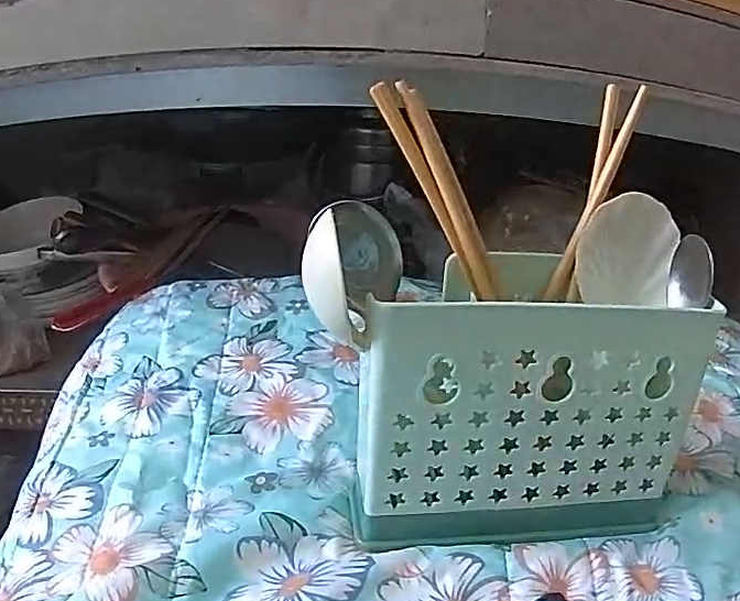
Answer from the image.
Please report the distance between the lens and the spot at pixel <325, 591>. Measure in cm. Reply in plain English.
The spot at pixel <325, 591> is at a depth of 30.5 centimeters.

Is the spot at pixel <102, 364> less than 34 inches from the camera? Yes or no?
Yes.

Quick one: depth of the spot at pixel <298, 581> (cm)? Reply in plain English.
Seen from the camera, the spot at pixel <298, 581> lies at a depth of 31.1 centimeters.

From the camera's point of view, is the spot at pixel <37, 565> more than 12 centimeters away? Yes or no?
Yes.

